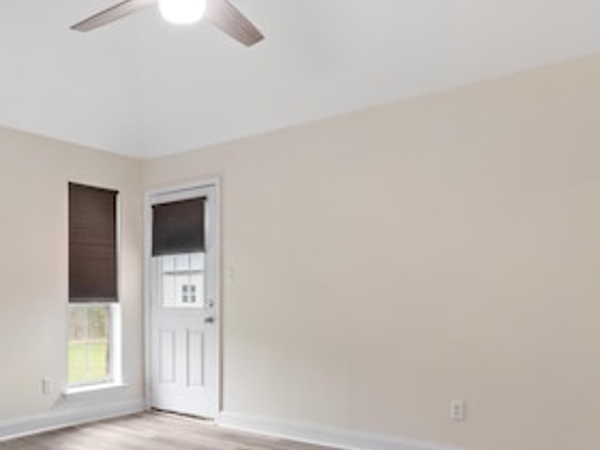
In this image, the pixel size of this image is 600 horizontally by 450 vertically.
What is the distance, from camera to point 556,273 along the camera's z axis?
3813 mm

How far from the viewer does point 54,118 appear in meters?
4.72

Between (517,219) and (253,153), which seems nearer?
(517,219)

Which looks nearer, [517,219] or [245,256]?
[517,219]

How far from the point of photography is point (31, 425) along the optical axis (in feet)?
14.3

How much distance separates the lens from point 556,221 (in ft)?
12.6

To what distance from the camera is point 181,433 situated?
4.58 meters

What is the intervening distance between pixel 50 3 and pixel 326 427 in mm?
3820

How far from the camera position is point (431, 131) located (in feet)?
14.1

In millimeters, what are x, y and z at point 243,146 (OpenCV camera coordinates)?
(-562, -690, 5171)

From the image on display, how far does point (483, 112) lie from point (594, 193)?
0.88 m

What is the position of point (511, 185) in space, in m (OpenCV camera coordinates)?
(1.34, -0.23, 4.01)

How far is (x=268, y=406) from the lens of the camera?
475 cm

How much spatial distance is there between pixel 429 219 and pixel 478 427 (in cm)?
148

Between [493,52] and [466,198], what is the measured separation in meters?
0.94

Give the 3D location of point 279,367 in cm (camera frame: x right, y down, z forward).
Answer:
(-20, 126, 475)

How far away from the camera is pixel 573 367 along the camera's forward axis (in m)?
3.70

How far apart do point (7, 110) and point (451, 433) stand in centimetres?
425

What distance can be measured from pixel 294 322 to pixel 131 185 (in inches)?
91.6

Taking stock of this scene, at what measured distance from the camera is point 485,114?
413 centimetres
